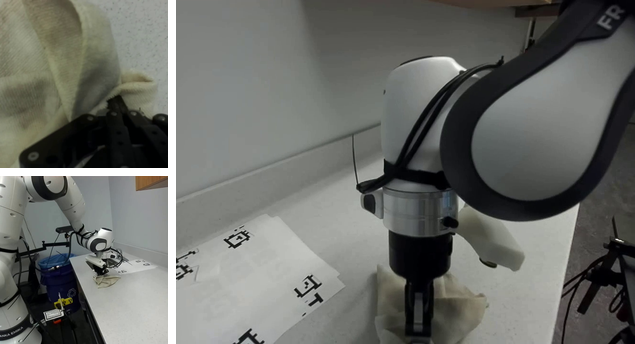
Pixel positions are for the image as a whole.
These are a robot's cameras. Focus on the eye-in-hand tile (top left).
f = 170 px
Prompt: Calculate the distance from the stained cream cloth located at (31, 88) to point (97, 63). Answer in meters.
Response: ~0.061 m

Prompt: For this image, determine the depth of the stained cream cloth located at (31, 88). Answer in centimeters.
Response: It's about 14.7 cm away.

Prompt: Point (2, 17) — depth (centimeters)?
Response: Around 12.8 cm.

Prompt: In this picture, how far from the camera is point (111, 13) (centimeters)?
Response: Roughly 15.4 cm.

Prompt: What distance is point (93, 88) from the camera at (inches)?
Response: That's 5.8 in.

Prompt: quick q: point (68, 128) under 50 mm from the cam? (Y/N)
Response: N

